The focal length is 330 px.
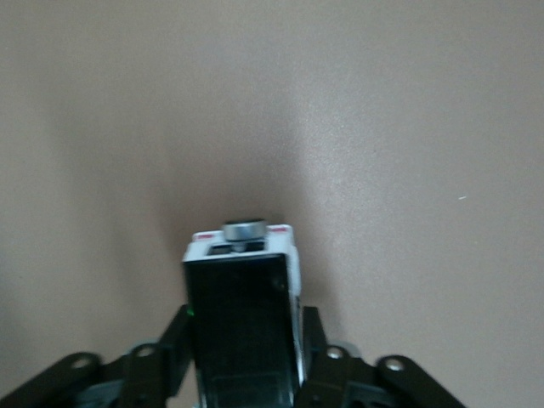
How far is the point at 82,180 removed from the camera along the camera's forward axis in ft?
0.58

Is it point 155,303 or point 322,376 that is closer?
point 322,376

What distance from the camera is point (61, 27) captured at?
0.17 meters

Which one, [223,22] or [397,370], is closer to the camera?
[397,370]

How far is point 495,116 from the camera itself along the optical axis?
0.581 ft

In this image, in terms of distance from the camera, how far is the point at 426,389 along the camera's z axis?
9.5 cm

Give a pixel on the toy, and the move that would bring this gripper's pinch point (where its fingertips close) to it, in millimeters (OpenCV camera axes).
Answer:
[241, 306], offset (-2, -19, -33)

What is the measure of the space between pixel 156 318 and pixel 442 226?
16.7cm

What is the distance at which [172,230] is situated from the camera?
0.18m

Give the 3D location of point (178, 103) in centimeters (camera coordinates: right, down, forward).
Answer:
(-5.1, -5.4, 17.5)

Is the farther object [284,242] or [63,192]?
[63,192]

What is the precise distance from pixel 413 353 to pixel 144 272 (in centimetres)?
15.9

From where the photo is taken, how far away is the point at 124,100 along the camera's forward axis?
0.17m

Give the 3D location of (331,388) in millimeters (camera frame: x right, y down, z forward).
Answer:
(16, 52, 92)

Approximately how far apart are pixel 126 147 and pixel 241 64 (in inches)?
3.01

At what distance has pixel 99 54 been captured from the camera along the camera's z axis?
173 millimetres

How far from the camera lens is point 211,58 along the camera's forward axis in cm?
17.3

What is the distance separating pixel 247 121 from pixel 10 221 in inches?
5.57
